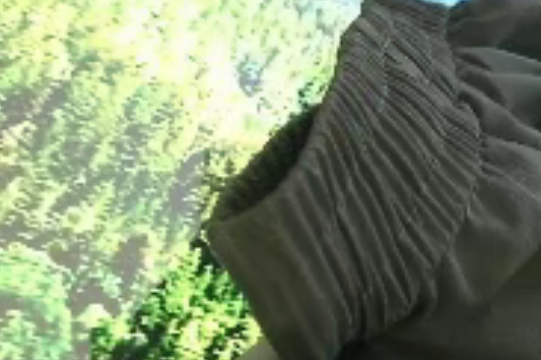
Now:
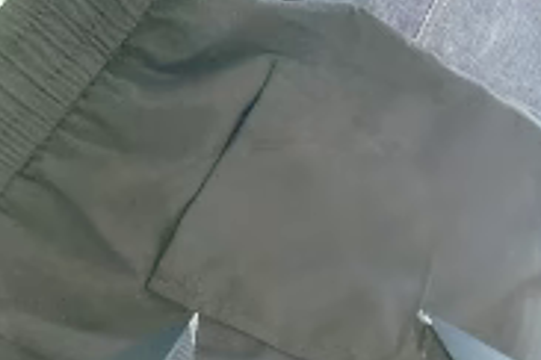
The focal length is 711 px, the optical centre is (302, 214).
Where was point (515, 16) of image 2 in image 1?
out of view
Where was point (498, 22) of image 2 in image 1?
out of view
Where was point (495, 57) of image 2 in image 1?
out of view
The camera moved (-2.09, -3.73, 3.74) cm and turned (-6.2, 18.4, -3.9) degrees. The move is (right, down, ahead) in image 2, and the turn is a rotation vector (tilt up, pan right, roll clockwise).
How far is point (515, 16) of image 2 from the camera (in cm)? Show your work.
Same point in image 1: out of view, so can't triangulate
Depth by eye ≈ 46.6 cm
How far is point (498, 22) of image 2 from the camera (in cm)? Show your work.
Same point in image 1: out of view, so can't triangulate
Depth by eye ≈ 45.6 cm
